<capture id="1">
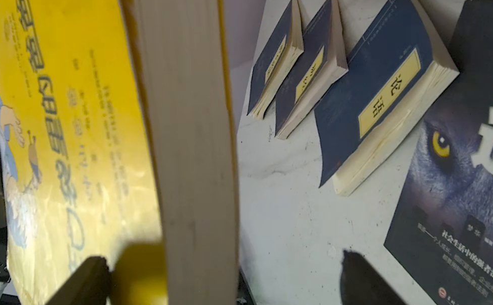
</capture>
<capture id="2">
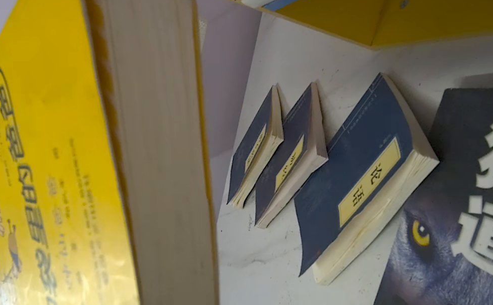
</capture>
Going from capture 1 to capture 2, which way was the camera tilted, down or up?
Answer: up
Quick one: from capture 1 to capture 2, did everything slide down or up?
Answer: down
